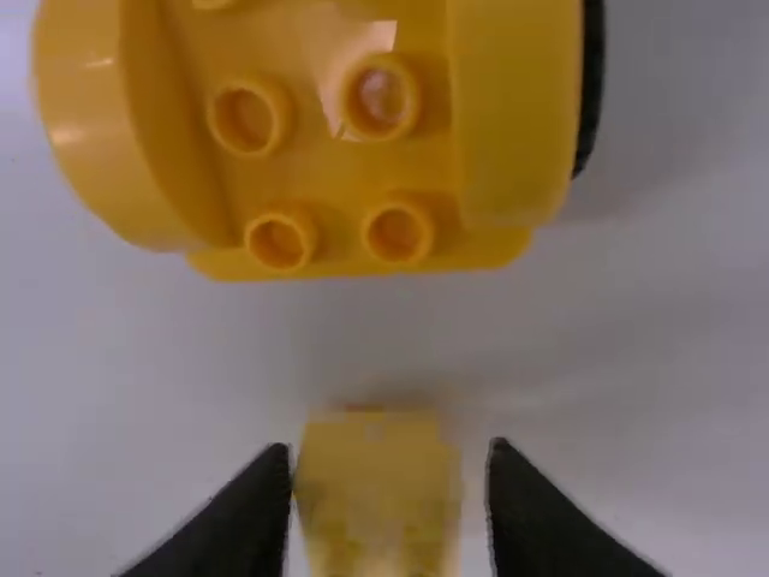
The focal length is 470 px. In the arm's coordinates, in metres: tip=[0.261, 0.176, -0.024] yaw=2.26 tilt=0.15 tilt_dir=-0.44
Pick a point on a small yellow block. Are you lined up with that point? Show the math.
Small yellow block: pixel (379, 493)
Where the gripper would land: (389, 466)
Error right in the image ≈ -0.001 m
Error up in the image ≈ 0.006 m, after correcting for the viewing angle (in raw pixels, the point is below the landing spot)
Image right, in the arm's axes = (cos(yaw), sin(yaw)) = (cos(2.26), sin(2.26)) = (-0.636, 0.772)
Image up, in the arm's axes = (-sin(yaw), cos(yaw)) = (-0.772, -0.636)
Move = error right * image right + error up * image up = -0.001 * (-0.636, 0.772) + 0.006 * (-0.772, -0.636) = (-0.004, -0.005) m
New position = tip + move = (0.261, 0.176) + (-0.004, -0.005) = (0.257, 0.171) m
Distance to move = sqrt((-0.004)^2 + (-0.005)^2) = 0.006 m
Lined up (within 0.02 m)? 0.006 < 0.02, so yes
